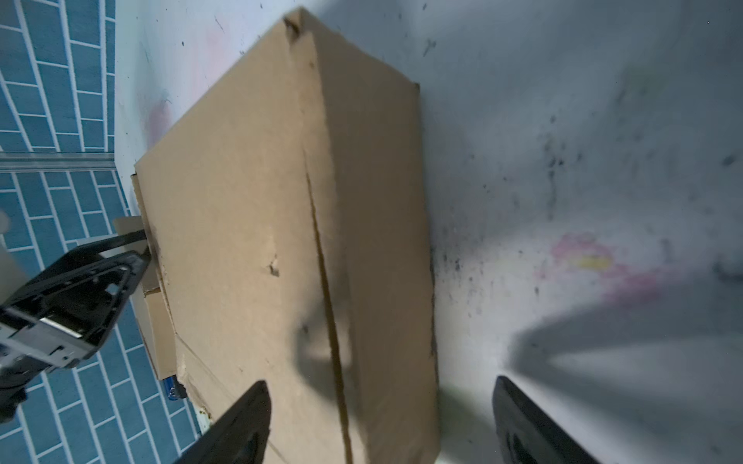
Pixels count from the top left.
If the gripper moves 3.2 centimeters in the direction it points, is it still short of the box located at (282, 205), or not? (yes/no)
no
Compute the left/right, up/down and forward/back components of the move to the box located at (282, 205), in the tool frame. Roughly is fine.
3 centimeters to the left, 6 centimeters up, 2 centimeters forward
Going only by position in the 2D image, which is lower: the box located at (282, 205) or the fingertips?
the fingertips
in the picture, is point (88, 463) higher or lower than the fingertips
lower
